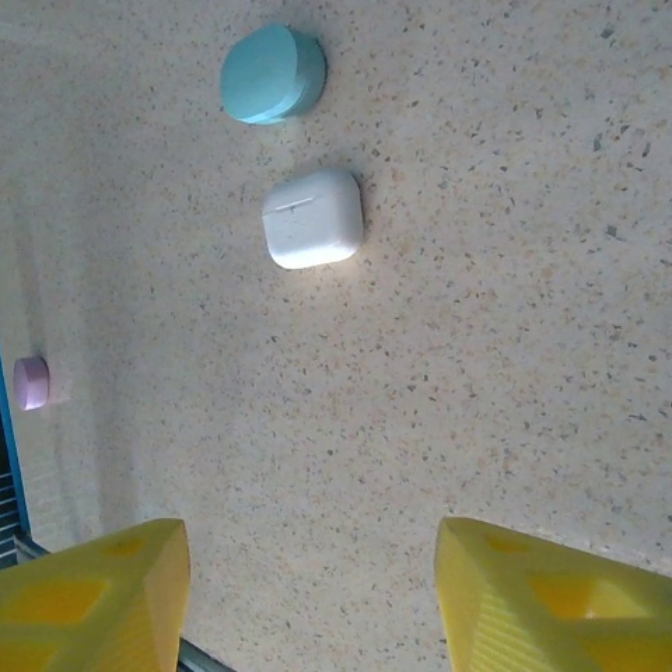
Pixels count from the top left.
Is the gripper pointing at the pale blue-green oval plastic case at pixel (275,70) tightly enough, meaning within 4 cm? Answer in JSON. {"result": false}
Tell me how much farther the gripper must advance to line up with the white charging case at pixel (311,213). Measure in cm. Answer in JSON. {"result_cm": 19.8}
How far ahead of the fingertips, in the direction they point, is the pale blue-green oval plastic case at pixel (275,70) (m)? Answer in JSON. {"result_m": 0.225}
